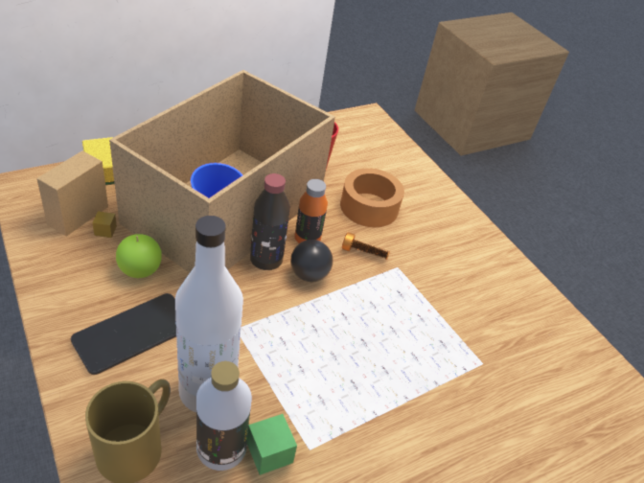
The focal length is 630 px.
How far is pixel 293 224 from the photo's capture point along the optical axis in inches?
42.91

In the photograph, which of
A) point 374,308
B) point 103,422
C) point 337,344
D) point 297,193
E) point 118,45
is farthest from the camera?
point 118,45

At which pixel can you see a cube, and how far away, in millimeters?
(271, 444), 747 millimeters

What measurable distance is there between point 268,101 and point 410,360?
507mm

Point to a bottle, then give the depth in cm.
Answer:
(311, 212), 100.3 cm

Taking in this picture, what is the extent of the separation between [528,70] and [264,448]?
2376mm

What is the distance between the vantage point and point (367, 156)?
4.134ft

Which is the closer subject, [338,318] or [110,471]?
[110,471]

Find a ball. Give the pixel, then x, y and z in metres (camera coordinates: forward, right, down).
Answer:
[311, 261], at (0.954, -0.015, 0.030)

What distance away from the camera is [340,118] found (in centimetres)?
134.5

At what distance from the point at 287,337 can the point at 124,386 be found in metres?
0.27

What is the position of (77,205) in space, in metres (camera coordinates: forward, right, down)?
(0.985, -0.388, -0.057)

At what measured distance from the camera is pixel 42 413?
68.05 inches

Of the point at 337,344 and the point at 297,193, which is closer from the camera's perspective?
the point at 337,344

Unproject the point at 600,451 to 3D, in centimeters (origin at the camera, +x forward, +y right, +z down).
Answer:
(85.6, 36.9, 27.9)

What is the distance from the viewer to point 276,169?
0.96 metres

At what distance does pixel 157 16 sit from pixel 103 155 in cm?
38.0

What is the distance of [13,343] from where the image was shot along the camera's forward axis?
1873 millimetres

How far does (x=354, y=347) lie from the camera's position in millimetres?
921

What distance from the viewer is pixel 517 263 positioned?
109.8 centimetres
